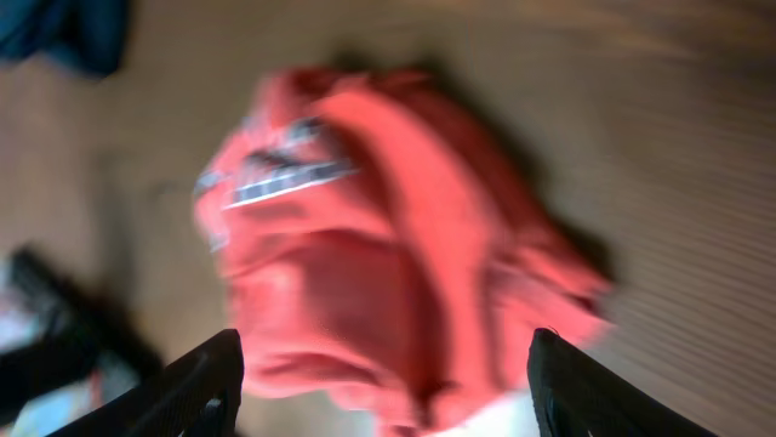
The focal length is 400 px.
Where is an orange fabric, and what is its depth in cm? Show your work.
Pixel: (400, 267)
Opposite edges: (251, 116), (482, 406)
Size in the image = sqrt((482 - 251)^2 + (406 - 116)^2) = 371 px
Actual size ≈ 19.7 cm
Distance = focal length * actual size / size in the image = 400 * 19.7 / 371 = 21.2 cm
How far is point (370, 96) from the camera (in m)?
0.194
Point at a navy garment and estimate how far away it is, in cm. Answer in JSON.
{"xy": [74, 29], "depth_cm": 33.9}
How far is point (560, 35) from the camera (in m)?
0.203
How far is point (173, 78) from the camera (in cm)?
34.8
